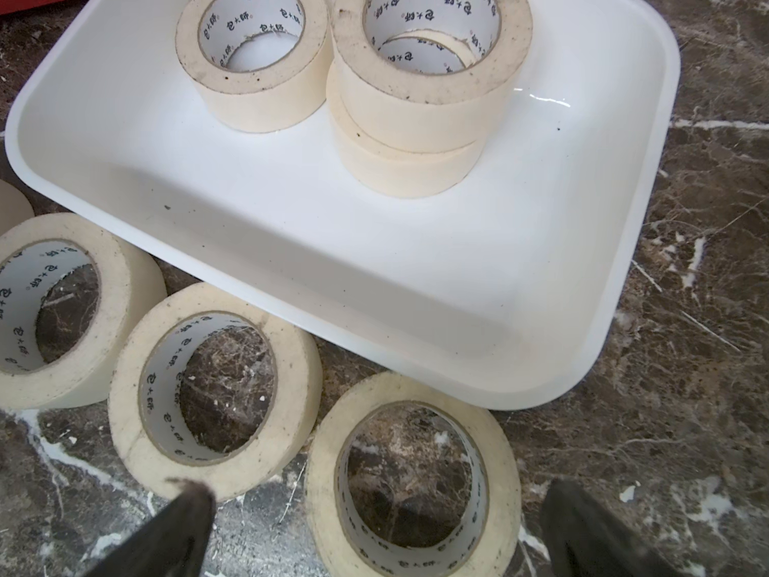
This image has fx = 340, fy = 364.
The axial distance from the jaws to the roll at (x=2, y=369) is 101 mm.
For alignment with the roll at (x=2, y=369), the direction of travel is left.
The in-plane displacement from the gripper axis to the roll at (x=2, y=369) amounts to 226 mm to the left and 35 mm down.
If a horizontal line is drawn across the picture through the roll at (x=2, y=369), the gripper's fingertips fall below it.
